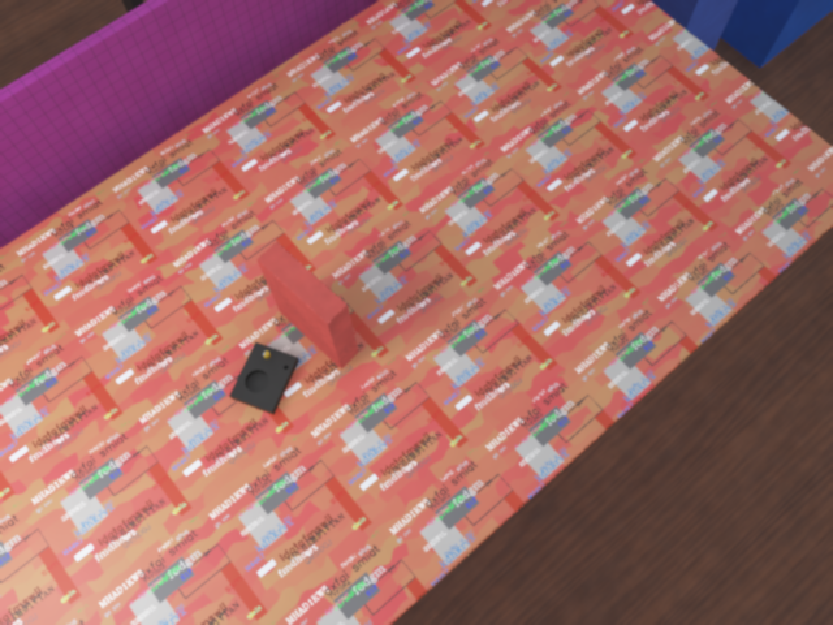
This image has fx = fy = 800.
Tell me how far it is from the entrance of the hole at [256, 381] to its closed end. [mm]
12
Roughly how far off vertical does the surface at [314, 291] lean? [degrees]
90
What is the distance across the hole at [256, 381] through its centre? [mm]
35
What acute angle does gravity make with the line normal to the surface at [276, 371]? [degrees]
0
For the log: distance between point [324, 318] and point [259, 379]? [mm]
220
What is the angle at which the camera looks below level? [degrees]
68
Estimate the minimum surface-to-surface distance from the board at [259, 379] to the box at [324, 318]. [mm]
34
